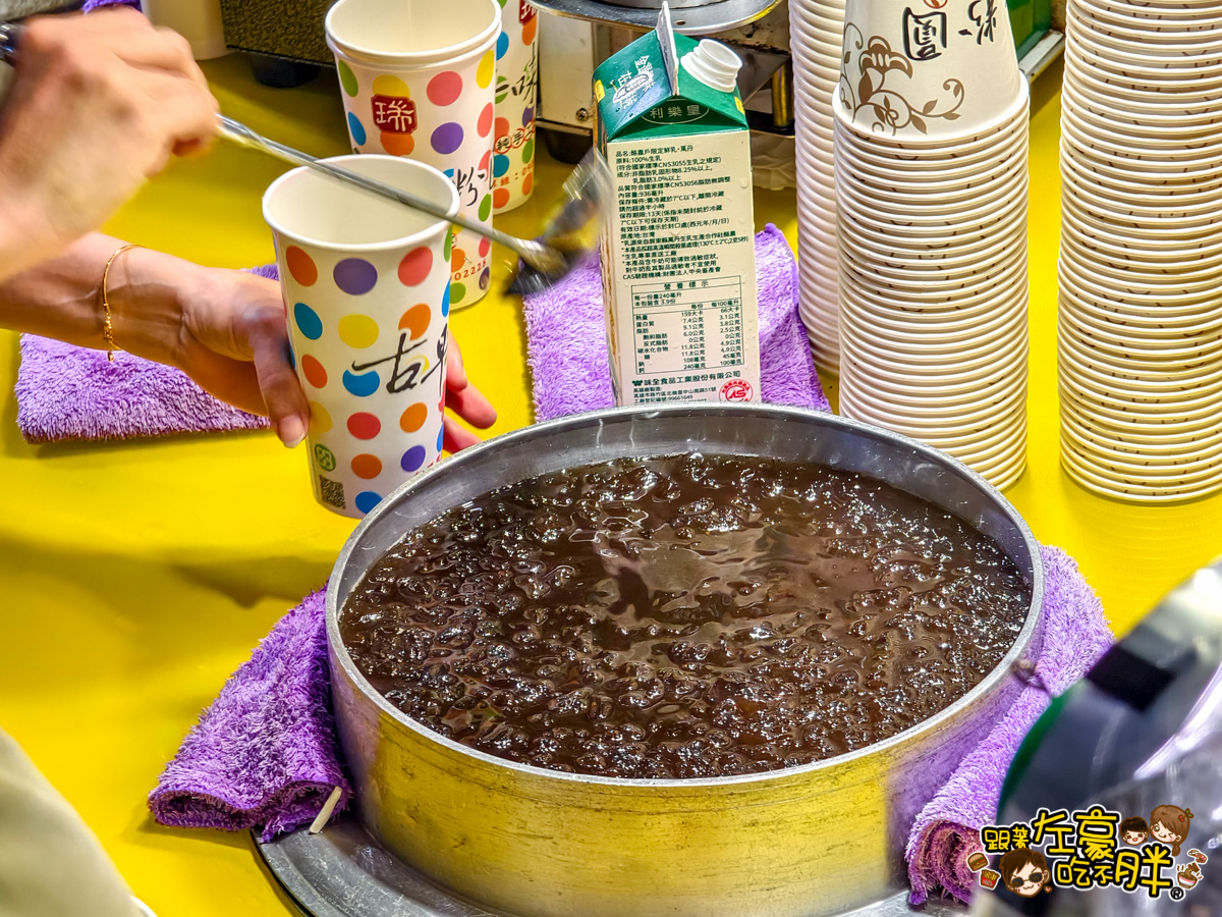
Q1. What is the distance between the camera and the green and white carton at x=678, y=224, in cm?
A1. 113.1

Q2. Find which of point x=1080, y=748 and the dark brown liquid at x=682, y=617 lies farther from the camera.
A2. dark brown liquid at x=682, y=617

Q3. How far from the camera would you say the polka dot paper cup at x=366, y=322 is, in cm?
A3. 100.8

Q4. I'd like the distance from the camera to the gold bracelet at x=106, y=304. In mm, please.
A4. 1162

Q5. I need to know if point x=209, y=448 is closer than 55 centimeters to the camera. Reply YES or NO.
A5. NO.

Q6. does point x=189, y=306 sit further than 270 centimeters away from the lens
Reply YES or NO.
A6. NO.

